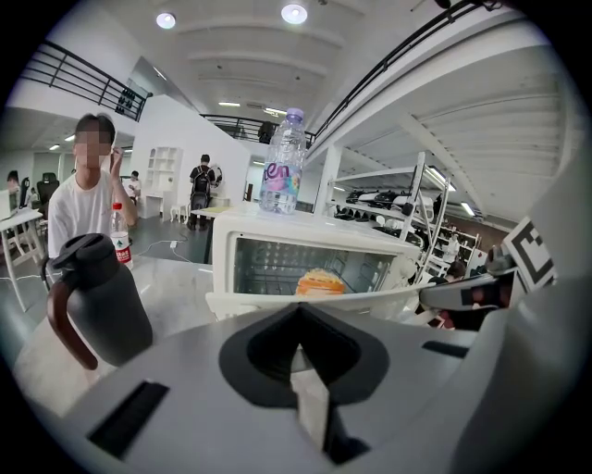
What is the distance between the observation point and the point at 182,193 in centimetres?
275.4

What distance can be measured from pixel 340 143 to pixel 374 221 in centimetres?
186.3

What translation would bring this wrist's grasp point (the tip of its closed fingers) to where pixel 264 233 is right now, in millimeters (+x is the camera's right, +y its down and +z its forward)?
(-47, -55, 55)

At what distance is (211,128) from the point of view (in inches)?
100.33

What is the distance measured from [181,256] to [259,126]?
4805mm

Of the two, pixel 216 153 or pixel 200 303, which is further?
pixel 216 153

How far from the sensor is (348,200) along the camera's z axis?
1984 mm

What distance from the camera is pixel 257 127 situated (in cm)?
410.3

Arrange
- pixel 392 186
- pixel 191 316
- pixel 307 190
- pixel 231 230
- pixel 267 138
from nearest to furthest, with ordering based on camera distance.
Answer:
pixel 231 230 < pixel 191 316 < pixel 392 186 < pixel 267 138 < pixel 307 190

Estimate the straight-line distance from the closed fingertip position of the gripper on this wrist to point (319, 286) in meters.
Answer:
0.188

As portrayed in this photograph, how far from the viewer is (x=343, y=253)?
44.4 centimetres

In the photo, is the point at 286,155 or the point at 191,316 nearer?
the point at 286,155

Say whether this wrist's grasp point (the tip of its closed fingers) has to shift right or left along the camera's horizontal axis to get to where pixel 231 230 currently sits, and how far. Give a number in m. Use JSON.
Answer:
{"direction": "left", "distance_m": 0.083}

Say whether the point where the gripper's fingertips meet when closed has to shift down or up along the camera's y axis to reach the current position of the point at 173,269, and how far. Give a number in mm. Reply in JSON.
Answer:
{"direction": "down", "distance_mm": 72}

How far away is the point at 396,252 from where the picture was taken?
24.5cm

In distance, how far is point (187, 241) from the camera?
211.5 cm

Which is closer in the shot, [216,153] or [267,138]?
[216,153]

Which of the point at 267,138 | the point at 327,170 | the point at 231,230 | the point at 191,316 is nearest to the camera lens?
the point at 231,230

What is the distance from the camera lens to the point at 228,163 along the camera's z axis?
298.3 centimetres

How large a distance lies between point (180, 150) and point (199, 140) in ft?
1.671

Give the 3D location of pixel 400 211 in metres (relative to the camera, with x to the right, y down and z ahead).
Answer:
(0.911, -0.203, 1.043)

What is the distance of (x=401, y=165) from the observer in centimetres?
285.4

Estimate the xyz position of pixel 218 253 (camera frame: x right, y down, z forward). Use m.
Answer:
(-0.094, 0.023, 0.155)

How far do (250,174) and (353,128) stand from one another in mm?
3812

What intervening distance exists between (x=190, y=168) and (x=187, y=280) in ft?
11.814

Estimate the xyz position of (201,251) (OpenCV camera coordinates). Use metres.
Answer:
(-1.494, 0.263, 1.931)

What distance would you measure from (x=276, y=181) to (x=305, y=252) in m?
0.298
